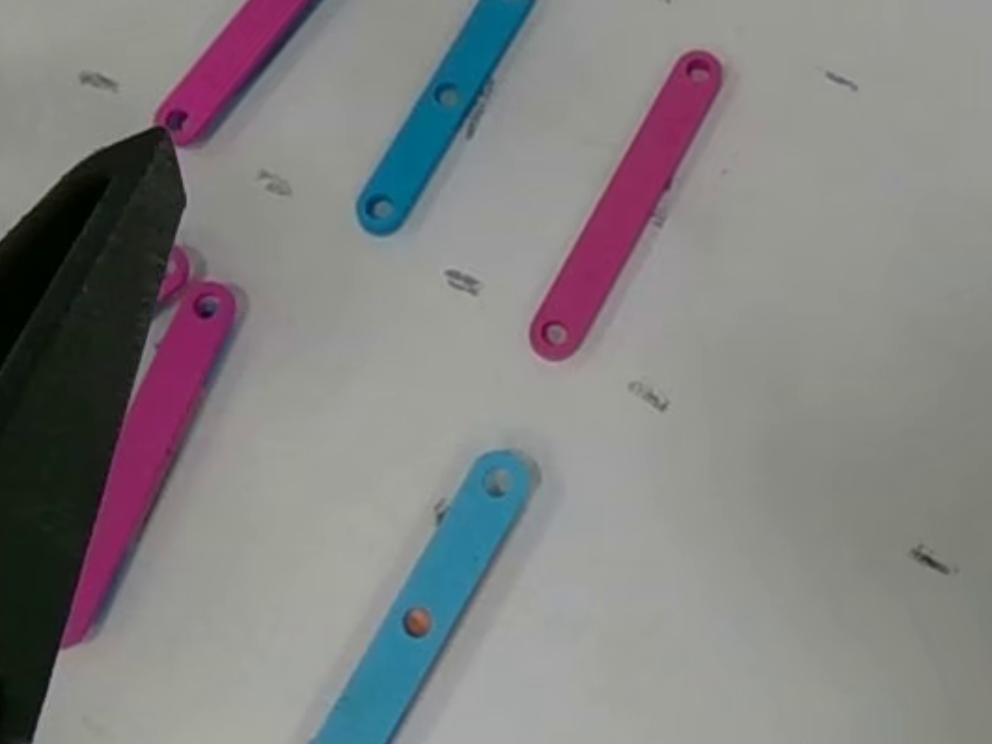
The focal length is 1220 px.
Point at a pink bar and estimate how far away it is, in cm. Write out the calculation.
Pixel: (681, 109)
Endpoints: (543, 358), (710, 54)
Size in the image = sqrt((710 - 543)^2 + (358 - 54)^2) = 347 px
Physical size: about 13.0 cm
Distance = focal length * physical size / size in the image = 1220 * 13.0 / 347 = 45.7 cm
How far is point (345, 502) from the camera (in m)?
0.409
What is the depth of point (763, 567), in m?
0.389
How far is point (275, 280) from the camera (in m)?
0.440
